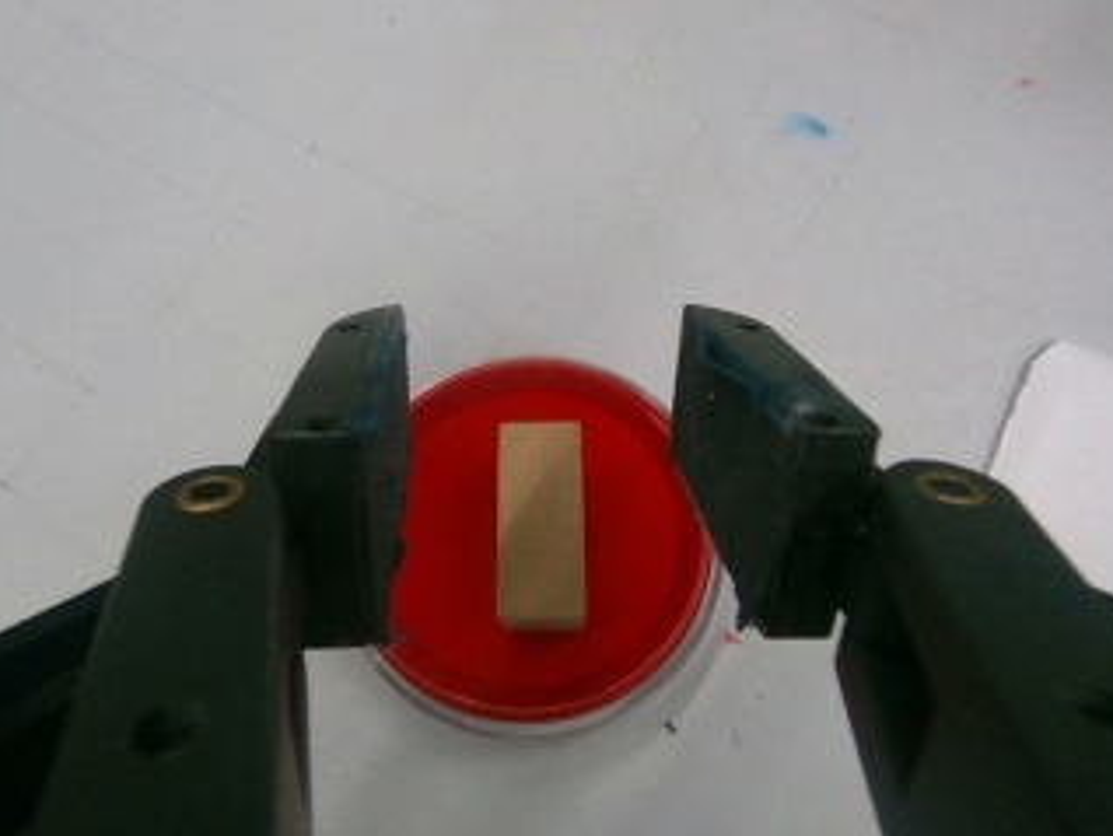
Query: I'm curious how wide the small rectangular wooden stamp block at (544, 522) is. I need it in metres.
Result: Roughly 0.014 metres.
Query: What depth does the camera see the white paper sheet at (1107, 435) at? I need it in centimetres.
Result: Roughly 16.5 centimetres.
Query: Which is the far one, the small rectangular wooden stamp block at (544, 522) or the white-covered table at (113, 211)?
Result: The white-covered table.
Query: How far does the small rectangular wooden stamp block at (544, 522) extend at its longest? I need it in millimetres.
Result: Roughly 37 millimetres.
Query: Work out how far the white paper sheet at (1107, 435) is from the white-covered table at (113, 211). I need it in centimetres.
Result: Roughly 25.6 centimetres.
